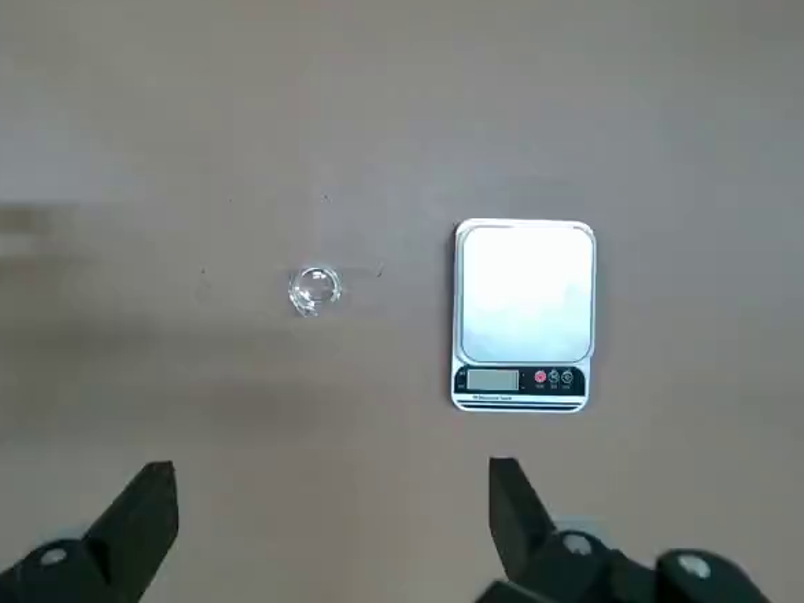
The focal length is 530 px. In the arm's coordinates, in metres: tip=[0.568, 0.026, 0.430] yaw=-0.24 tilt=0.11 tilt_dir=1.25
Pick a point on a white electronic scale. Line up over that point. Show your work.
White electronic scale: at (523, 312)
Spot straight below the gripper: (357, 324)
Offset right in the picture ≈ 0.171 m
Offset up in the picture ≈ 0.014 m
Picture right, in the arm's axes = (cos(yaw), sin(yaw)) = (cos(-0.24), sin(-0.24)) = (0.971, -0.238)
Picture up, in the arm's axes = (-sin(yaw), cos(yaw)) = (0.238, 0.971)
Move = offset right × picture right + offset up × picture up = 0.171 × (0.971, -0.238) + 0.014 × (0.238, 0.971) = (0.169, -0.027) m
Goal = tip + move = (0.568, 0.026) + (0.169, -0.027) = (0.737, -0.001) m
Length of the move = √(0.169² + (-0.027)²) = 0.171 m
Lined up already (within 0.02 m)? 0.171 ≥ 0.02, so no
